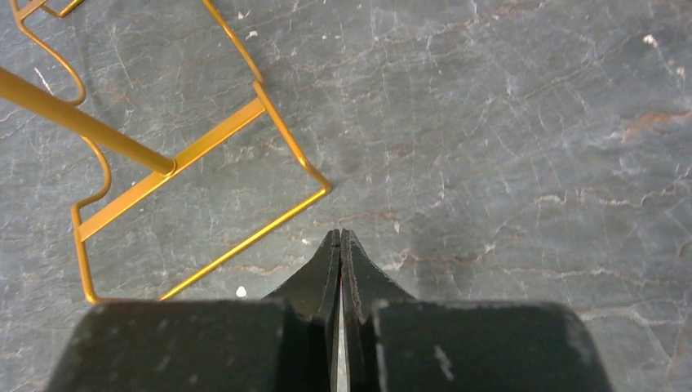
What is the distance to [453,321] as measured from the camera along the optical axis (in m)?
0.032

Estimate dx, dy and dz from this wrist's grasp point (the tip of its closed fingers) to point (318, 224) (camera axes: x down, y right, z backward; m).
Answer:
(0.001, -0.015, -0.079)

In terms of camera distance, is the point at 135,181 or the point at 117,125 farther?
the point at 117,125

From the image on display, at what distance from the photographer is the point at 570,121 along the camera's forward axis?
0.658 ft

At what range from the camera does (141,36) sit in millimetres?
326

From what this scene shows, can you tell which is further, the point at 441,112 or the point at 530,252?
the point at 441,112

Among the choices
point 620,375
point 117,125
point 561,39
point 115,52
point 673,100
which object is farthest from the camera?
point 115,52

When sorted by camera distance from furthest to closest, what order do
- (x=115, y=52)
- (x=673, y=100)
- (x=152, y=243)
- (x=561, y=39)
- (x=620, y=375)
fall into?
1. (x=115, y=52)
2. (x=152, y=243)
3. (x=561, y=39)
4. (x=673, y=100)
5. (x=620, y=375)

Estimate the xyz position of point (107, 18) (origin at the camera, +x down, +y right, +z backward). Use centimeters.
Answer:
(-17.8, -23.6, -34.7)

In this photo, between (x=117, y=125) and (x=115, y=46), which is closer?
(x=117, y=125)

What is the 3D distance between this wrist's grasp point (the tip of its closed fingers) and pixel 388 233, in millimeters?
71

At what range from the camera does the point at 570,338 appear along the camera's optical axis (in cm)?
3.1

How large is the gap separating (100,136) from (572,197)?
245mm

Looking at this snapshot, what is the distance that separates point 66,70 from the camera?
0.346 metres

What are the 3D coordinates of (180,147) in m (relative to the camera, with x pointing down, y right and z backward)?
(-0.040, -0.130, -0.278)

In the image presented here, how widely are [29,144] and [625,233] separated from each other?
1.561 ft

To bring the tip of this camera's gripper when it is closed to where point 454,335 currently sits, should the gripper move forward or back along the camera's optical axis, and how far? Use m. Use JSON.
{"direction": "back", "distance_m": 0.118}

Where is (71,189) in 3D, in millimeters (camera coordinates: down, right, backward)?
(-7, -236, -302)

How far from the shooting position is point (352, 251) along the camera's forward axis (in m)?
0.116

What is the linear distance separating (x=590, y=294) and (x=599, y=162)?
71 mm

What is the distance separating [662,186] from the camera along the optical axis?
0.180 metres

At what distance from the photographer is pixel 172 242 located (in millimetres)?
258

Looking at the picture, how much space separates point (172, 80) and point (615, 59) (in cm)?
32.0

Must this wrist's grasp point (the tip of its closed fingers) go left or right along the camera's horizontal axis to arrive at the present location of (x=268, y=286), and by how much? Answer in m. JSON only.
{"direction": "left", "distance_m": 0.048}

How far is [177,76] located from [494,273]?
288mm

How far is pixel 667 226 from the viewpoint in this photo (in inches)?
6.89

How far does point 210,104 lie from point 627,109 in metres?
0.279
